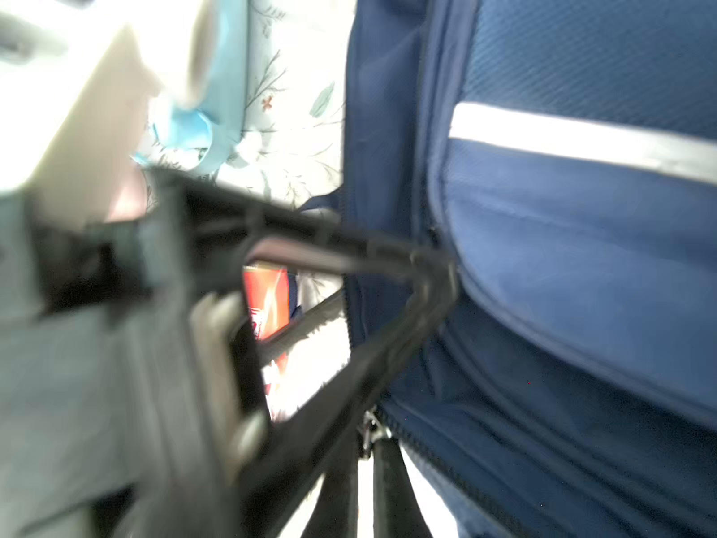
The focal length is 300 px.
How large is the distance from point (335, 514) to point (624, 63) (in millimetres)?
107

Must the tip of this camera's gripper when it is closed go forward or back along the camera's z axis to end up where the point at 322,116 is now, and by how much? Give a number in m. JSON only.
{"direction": "forward", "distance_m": 0.115}

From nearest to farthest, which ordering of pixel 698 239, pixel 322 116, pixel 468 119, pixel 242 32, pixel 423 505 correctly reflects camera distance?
pixel 698 239 → pixel 468 119 → pixel 423 505 → pixel 322 116 → pixel 242 32

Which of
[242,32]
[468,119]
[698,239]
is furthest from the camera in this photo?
[242,32]

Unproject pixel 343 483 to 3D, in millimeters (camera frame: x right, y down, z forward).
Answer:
(-3, 44, 67)

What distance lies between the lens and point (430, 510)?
152 mm

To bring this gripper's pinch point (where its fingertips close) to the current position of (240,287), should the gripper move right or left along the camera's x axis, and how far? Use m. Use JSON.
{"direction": "left", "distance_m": 0.024}

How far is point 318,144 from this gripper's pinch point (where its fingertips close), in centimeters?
17.6

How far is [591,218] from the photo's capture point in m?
0.067

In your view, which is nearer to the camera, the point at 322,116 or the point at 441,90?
the point at 441,90

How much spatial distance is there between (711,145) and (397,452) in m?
0.092

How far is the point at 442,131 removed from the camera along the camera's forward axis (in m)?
0.085

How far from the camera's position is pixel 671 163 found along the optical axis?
0.195ft

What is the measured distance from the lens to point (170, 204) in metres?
0.050

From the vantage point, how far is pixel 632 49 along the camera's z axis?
61 mm

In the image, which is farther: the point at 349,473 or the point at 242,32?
the point at 242,32

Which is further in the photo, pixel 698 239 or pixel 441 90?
pixel 441 90

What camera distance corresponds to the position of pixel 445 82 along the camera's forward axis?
0.270 feet

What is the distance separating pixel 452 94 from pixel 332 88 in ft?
0.502

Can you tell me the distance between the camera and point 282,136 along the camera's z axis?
0.736 ft

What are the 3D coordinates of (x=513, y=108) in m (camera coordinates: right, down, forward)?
(0.038, -0.037, 0.073)

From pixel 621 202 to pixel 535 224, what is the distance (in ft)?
0.056

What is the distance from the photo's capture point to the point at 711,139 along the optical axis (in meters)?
0.057

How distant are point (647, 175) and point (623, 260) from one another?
17 mm

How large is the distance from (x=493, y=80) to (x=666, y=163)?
41 millimetres

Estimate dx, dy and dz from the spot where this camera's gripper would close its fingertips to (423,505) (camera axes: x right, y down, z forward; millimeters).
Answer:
(30, 64, 58)

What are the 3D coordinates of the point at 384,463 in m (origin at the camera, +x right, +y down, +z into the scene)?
(0.006, 0.044, 0.074)
